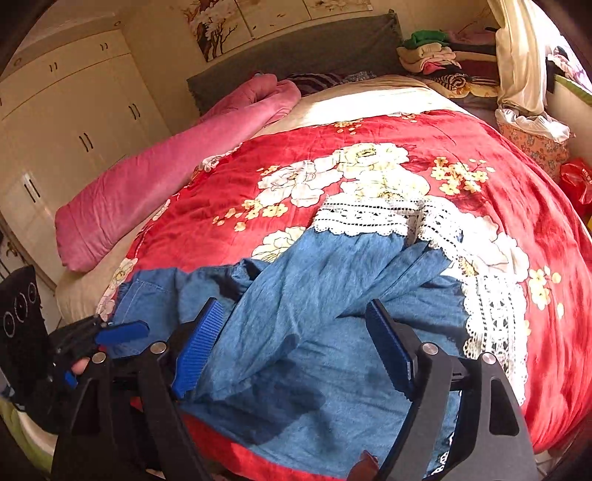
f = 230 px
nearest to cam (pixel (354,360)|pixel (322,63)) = pixel (354,360)
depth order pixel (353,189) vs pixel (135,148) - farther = pixel (135,148)
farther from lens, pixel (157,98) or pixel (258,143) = pixel (157,98)
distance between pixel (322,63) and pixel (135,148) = 87.0 inches
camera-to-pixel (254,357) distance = 7.0 inches
